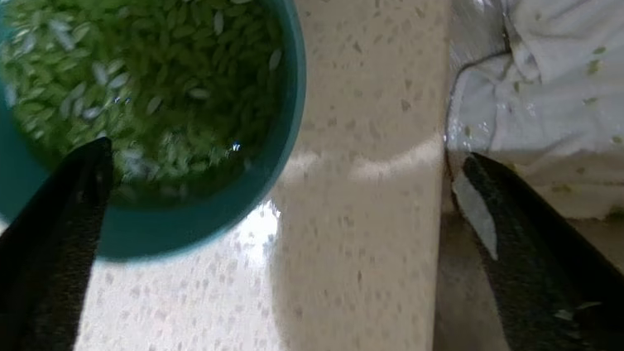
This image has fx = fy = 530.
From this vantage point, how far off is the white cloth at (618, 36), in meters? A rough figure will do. 0.40 meters
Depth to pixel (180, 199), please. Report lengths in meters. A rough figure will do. 0.20 meters
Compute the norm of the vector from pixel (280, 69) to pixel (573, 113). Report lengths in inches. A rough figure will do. 12 inches
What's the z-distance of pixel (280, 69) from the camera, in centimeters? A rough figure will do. 19 centimeters
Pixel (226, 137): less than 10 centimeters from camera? No
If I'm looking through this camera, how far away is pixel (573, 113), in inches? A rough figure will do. 16 inches
